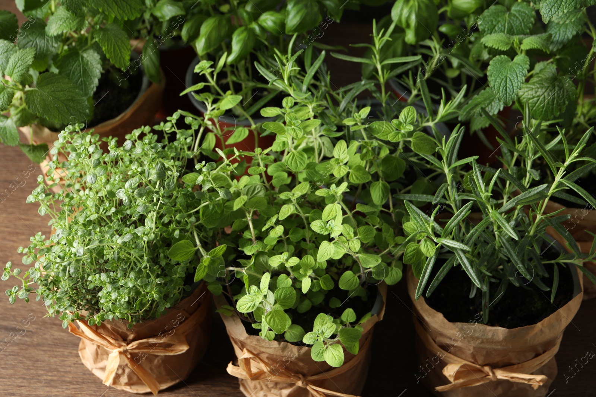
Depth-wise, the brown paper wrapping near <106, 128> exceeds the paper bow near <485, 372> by 12.5 cm.
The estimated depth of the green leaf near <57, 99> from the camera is 63.0 cm.
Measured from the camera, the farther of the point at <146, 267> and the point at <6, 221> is the point at <6, 221>.
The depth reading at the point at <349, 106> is 63.7 cm.
